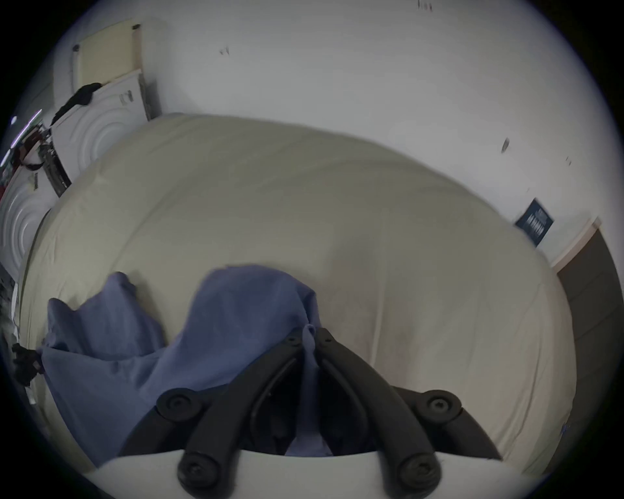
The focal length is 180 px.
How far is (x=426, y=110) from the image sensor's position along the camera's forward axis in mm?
343

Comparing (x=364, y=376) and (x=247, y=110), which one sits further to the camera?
(x=247, y=110)

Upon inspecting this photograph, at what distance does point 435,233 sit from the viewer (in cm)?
23.5

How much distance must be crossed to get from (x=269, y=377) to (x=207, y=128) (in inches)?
23.10

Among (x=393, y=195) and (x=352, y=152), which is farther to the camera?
(x=352, y=152)

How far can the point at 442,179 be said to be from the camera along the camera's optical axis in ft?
1.20

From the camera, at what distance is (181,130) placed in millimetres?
392

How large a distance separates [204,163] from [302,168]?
7.01 inches

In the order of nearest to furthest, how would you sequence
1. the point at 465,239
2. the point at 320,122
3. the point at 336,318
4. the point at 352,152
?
the point at 336,318, the point at 465,239, the point at 352,152, the point at 320,122

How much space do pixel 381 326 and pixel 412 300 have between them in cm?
4.7

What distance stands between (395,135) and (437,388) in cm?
57.9

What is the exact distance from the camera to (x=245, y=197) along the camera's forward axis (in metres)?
0.23

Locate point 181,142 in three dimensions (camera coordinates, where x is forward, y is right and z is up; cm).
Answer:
(33.6, -32.8, 27.1)

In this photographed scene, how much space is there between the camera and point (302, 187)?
25.1 cm

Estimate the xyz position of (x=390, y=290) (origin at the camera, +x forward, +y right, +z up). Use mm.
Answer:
(173, 79, -41)

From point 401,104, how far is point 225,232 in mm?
536

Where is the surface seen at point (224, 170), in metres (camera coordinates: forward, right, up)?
(0.263, -0.144, 0.130)

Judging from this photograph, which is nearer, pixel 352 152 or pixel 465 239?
pixel 465 239

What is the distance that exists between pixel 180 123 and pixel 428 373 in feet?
2.83

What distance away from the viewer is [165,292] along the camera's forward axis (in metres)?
0.14

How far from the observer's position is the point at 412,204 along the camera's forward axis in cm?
26.8

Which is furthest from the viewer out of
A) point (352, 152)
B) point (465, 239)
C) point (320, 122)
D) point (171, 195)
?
point (320, 122)

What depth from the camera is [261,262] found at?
0.17 meters
